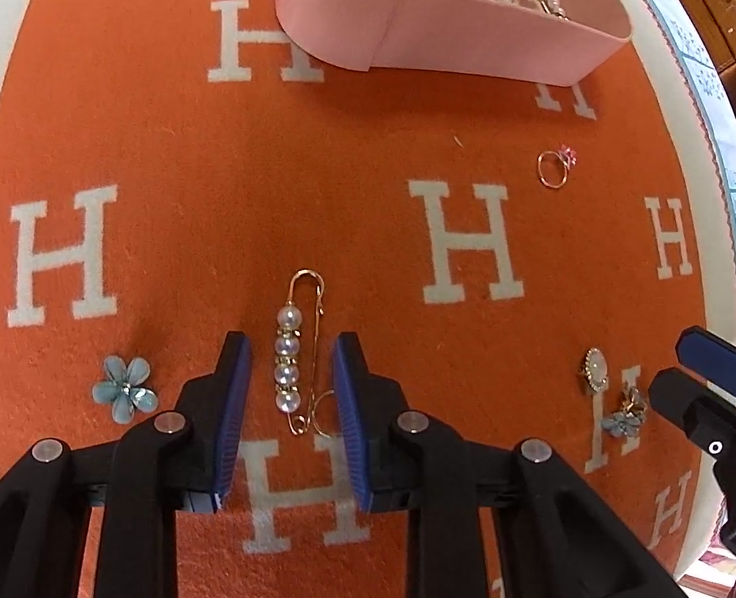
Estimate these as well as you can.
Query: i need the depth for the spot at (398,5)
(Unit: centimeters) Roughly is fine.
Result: Looks like 12 cm.
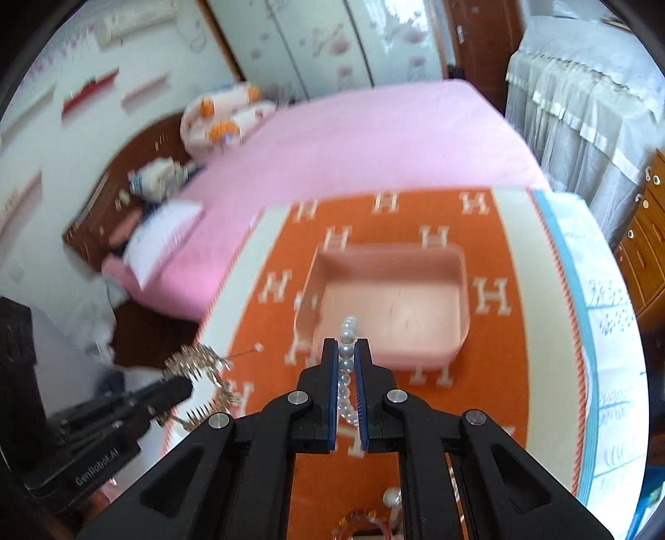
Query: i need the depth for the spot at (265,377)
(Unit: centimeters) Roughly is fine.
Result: Looks like 34 cm.
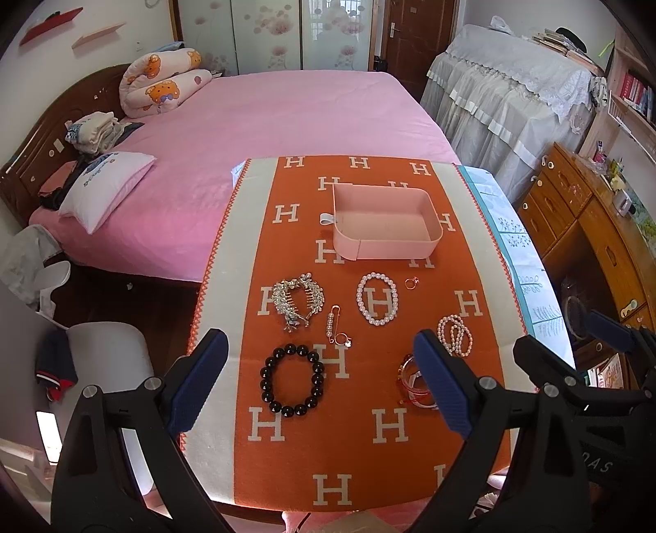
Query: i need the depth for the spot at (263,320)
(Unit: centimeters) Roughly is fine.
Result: Looks like 37 cm.
